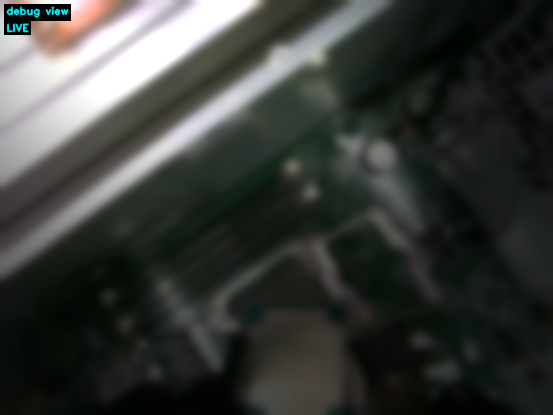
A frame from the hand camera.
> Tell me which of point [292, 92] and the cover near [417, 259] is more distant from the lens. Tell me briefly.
My answer is the cover near [417, 259].
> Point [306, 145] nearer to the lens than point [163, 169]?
no
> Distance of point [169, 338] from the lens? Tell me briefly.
I'd estimate 0.231 metres.
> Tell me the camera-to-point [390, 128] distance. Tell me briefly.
I'd say 0.234 metres.
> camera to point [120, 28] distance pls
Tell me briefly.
That's 0.259 metres.
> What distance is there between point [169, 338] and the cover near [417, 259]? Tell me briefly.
Best guess: 0.167 metres.
